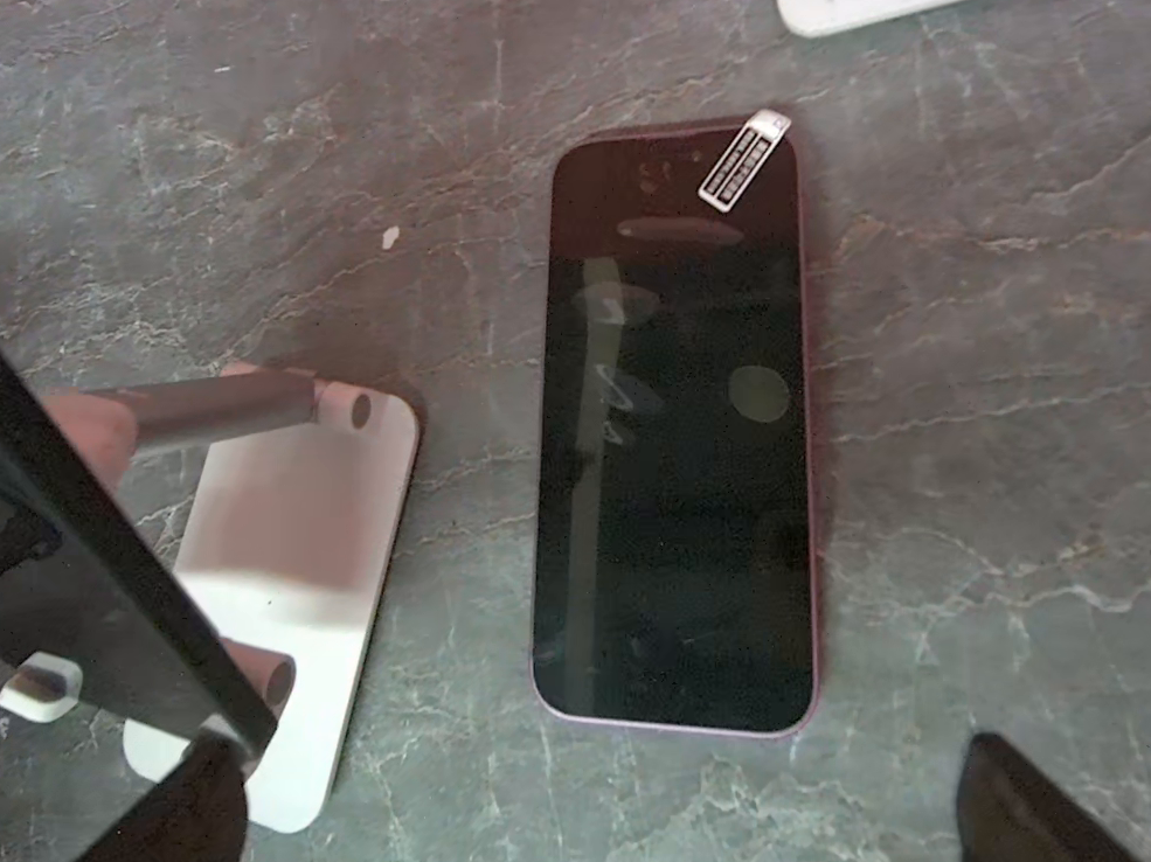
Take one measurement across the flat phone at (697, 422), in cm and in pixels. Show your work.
True size: about 7.1 cm
Opposite edges: (541, 418), (809, 425)
Apparent size = sqrt((809 - 541)^2 + (425 - 418)^2) = 268 px
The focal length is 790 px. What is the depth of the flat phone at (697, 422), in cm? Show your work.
Depth = focal length * true size / apparent size = 790 * 7.1 / 268 = 20.9 cm
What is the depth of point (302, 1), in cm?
28.4
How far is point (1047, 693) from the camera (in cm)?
17.9
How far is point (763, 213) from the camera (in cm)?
21.4
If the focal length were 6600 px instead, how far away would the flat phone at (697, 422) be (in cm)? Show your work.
Depth = focal length * true size / apparent size = 6600 * 7.1 / 268 = 174.9 cm
